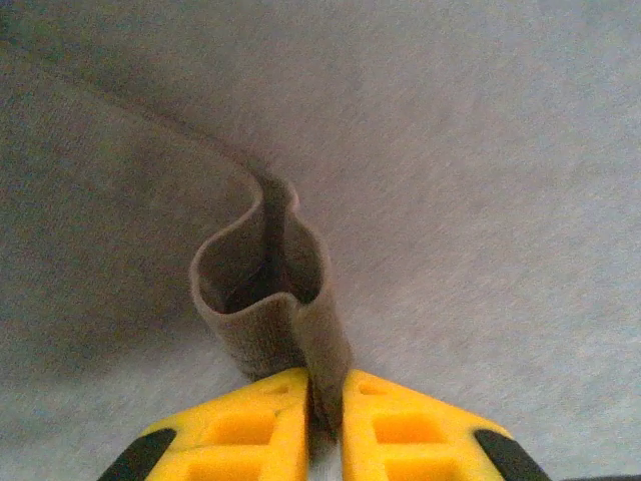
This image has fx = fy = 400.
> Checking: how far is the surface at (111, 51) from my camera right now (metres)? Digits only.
0.111
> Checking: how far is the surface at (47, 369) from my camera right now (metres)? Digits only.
0.109
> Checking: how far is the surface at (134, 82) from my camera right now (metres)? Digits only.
0.113
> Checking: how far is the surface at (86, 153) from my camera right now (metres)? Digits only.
0.110
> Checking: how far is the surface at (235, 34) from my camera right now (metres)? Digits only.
0.121
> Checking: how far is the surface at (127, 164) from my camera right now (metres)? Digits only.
0.113
